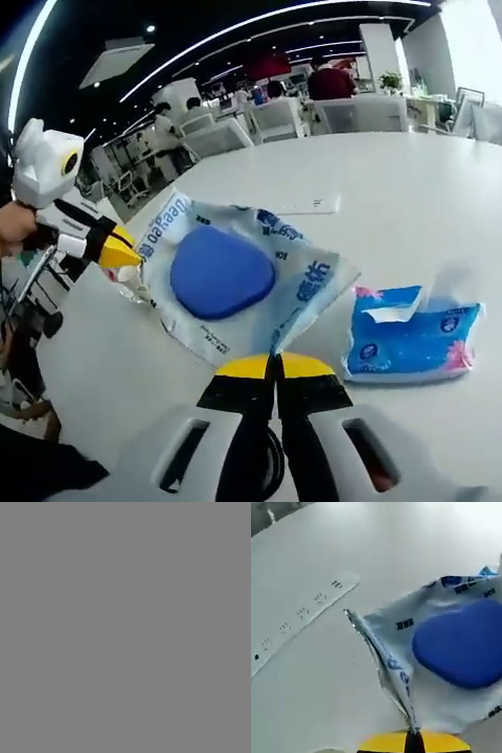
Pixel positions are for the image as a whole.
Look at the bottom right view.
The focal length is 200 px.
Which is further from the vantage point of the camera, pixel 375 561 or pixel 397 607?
pixel 375 561

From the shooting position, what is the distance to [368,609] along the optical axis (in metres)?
0.341

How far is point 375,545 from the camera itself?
453 millimetres

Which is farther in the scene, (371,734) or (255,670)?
(255,670)

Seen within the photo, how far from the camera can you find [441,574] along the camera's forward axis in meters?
0.363

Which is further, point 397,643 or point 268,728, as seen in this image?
point 268,728

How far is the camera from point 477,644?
0.475ft

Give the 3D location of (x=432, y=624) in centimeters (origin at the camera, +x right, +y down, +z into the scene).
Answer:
(4.3, -0.2, 15.2)

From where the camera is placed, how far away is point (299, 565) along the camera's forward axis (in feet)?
1.529

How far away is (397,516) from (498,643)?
1.729 ft

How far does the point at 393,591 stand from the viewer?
0.355 metres

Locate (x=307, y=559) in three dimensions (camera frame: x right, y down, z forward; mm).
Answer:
(-181, -168, 475)

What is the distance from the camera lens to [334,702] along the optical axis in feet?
0.852

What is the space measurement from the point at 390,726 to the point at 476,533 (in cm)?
48.9

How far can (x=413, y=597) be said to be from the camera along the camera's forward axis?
0.520ft

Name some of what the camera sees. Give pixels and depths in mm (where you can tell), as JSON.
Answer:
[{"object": "clear plastic bag", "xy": [443, 607]}, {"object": "white power strip", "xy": [293, 626], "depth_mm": 350}, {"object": "white table", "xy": [414, 516], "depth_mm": 530}]

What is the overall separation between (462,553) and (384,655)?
37.5 cm

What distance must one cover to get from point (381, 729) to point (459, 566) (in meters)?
0.330
